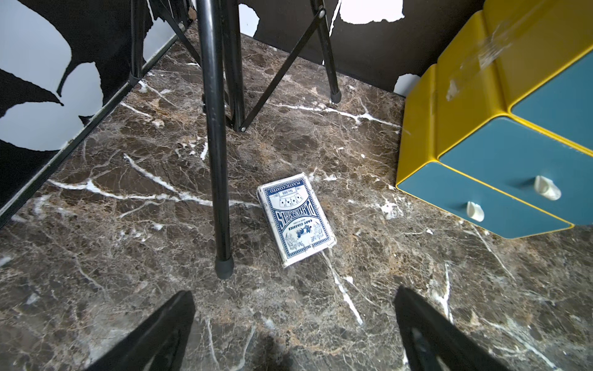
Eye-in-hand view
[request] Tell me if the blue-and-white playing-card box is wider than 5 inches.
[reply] no
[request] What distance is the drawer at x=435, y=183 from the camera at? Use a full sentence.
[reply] The distance between the lens and the drawer at x=435, y=183 is 10.8 inches.
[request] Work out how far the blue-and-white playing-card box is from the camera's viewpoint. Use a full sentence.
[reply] From the viewpoint of this photo, the blue-and-white playing-card box is 9.3 inches away.
